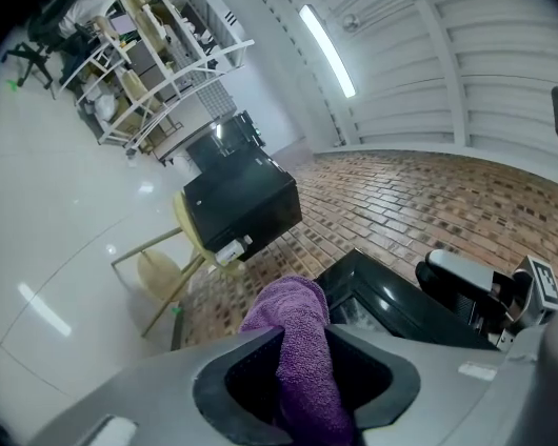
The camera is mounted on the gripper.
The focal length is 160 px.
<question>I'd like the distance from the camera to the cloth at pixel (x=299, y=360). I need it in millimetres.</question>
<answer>75</answer>
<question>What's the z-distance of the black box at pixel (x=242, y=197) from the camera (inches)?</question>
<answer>27.6</answer>
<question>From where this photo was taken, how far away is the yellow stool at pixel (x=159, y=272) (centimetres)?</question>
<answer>85.7</answer>
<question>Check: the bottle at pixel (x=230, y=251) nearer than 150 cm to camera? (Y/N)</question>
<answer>Y.</answer>
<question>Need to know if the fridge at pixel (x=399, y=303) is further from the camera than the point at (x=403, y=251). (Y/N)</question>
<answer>N.</answer>
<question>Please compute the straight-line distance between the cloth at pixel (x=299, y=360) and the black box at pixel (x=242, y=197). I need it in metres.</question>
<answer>0.678</answer>
